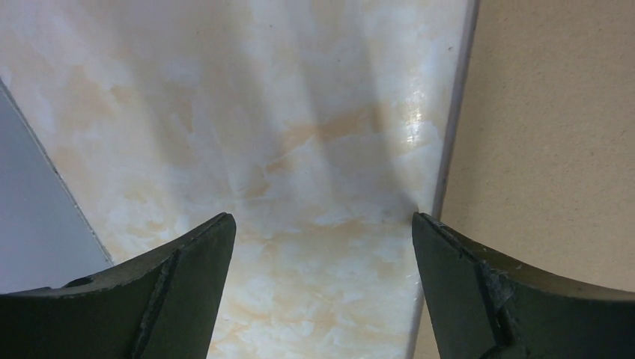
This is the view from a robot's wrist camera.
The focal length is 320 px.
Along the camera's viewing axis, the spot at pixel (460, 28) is 0.118 metres out.
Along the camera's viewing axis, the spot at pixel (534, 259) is 0.152 metres out.
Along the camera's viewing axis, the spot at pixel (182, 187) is 0.162 metres out.
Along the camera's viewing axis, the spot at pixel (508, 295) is 0.074 metres out.
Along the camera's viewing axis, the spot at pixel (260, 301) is 0.186 metres out.
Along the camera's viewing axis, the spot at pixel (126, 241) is 0.182 metres out.
